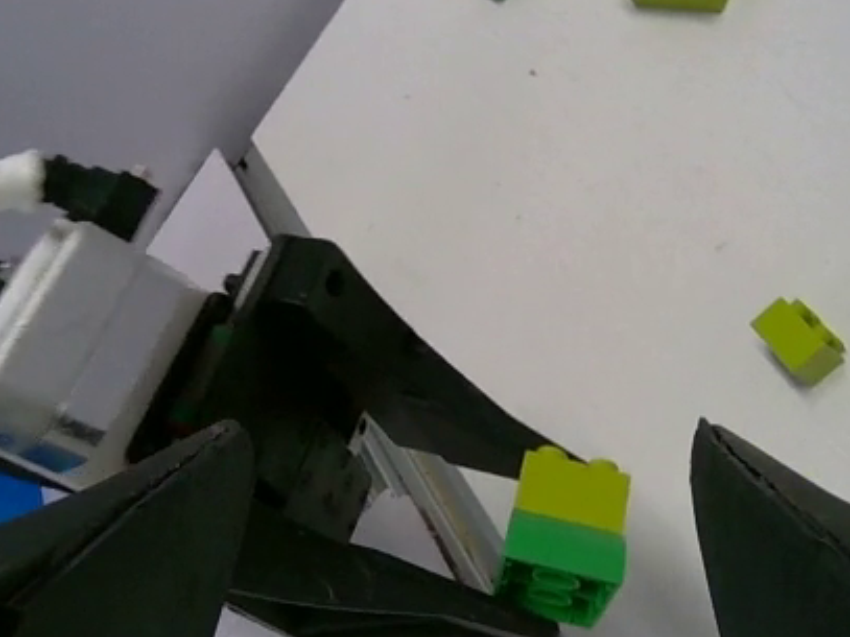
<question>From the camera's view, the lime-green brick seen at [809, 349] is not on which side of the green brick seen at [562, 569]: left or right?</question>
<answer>Left.</answer>
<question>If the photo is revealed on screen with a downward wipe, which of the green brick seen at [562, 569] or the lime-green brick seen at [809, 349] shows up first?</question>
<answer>The lime-green brick.</answer>
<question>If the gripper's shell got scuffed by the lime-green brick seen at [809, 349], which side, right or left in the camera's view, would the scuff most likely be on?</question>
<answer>Right.</answer>
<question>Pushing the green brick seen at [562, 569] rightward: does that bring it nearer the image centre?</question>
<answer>No.</answer>
